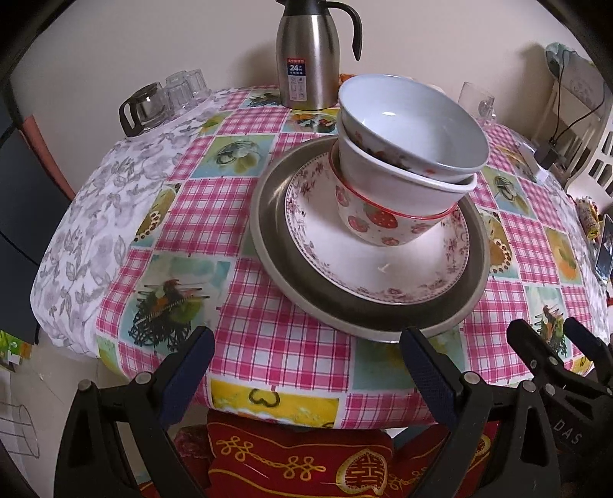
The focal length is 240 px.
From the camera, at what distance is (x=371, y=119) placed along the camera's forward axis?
0.496 feet

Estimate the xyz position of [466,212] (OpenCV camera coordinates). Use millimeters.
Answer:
(169, -53, 201)

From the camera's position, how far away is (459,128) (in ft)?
0.442

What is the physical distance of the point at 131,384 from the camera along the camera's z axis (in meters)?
0.058

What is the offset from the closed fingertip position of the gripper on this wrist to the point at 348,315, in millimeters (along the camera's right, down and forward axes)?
(29, 0, 22)

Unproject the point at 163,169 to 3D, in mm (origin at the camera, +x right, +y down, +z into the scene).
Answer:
(-250, -165, 334)

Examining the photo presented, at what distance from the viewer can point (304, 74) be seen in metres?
0.334

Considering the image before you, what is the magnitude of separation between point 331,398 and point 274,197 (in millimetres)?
177

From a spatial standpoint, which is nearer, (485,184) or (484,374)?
(484,374)

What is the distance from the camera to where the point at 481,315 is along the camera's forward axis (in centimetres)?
20.2

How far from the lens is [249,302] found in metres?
0.219

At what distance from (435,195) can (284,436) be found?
225mm

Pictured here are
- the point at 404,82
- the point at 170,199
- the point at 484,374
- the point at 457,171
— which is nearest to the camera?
the point at 457,171

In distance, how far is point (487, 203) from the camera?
0.916ft

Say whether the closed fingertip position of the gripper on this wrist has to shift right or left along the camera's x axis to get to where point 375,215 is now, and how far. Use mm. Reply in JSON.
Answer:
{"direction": "right", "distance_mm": 49}

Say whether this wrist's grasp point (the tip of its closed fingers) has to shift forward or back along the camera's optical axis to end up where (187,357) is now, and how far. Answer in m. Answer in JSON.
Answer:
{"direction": "back", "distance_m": 0.050}

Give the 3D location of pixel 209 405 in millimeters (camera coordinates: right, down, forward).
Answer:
(-89, 133, 177)

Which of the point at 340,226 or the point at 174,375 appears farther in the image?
the point at 340,226

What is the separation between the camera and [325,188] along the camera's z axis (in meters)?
0.232

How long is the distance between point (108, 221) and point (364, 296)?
40.6 centimetres

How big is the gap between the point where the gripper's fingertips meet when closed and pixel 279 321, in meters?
0.081

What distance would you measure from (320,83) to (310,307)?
1.408 feet

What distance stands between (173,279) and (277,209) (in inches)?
5.73

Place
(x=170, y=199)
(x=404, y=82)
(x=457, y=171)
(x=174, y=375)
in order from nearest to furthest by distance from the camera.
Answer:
(x=174, y=375)
(x=457, y=171)
(x=404, y=82)
(x=170, y=199)

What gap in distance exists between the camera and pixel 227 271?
0.781 feet

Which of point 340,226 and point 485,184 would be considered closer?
point 340,226

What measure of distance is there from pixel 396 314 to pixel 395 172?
96 millimetres
